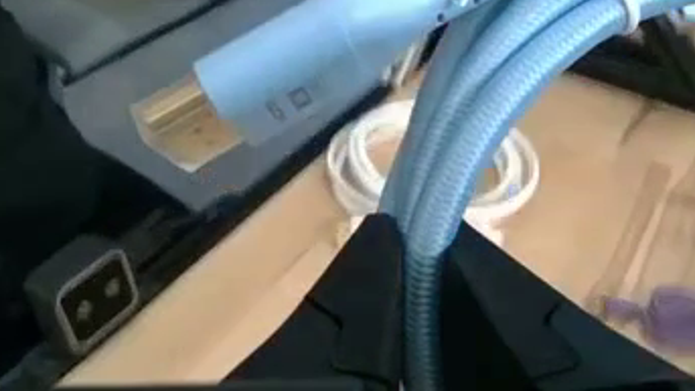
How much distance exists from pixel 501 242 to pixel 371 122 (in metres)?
0.144

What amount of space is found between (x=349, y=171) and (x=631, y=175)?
21.4 cm

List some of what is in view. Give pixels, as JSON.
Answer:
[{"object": "light blue coiled cable", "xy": [309, 90]}]

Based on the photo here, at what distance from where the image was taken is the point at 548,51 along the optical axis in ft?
0.294

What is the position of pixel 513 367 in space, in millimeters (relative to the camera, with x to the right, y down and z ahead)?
(16, 16, 64)

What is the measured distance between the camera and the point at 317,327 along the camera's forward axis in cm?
7.0

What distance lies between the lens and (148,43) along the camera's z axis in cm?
243.1

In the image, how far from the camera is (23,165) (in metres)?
0.588

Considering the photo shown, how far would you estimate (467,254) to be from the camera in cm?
8.9

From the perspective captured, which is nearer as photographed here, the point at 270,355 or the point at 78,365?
the point at 270,355

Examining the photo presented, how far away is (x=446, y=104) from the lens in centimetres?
9.4

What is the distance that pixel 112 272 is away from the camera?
36.1 cm

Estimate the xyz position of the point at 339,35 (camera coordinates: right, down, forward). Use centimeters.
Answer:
(-0.1, -2.2, 8.8)

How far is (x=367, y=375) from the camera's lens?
6.0 cm

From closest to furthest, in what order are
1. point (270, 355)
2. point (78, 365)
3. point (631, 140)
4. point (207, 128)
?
point (270, 355)
point (207, 128)
point (78, 365)
point (631, 140)

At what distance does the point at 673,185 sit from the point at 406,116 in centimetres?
20.7

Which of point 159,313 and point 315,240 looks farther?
point 315,240

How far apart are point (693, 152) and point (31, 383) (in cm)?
48.6
